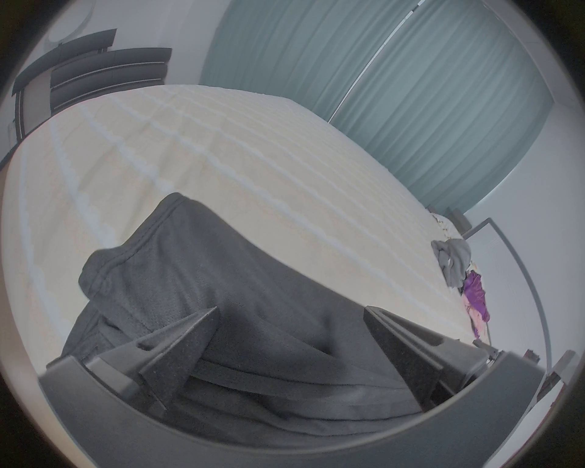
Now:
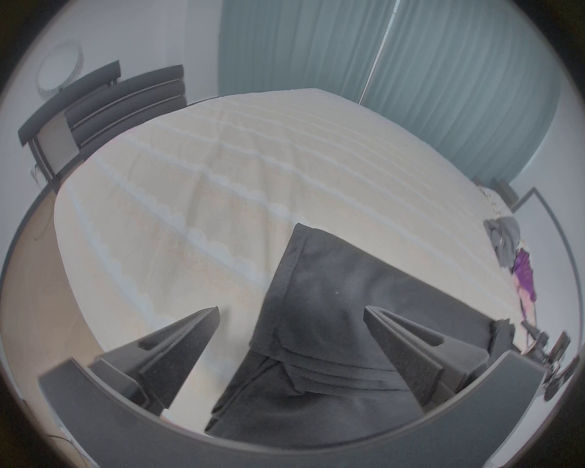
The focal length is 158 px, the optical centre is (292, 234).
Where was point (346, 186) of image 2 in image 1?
[260, 176]
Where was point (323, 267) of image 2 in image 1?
[179, 248]
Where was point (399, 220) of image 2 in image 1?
[316, 219]
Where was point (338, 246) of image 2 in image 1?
[209, 229]
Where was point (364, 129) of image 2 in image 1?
[316, 138]
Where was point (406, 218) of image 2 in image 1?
[327, 219]
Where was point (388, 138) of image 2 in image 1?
[340, 151]
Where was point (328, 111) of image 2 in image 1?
[284, 117]
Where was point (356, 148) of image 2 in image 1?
[294, 148]
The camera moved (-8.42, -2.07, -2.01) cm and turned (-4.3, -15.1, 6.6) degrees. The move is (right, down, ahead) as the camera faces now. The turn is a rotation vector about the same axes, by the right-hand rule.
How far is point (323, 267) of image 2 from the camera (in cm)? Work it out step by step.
In image 1: (179, 248)
Lens distortion: too large to triangulate
Estimated depth ≈ 14.5 cm
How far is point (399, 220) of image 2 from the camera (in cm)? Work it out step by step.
In image 1: (316, 219)
Lens distortion: too large to triangulate
Estimated depth ≈ 22.1 cm
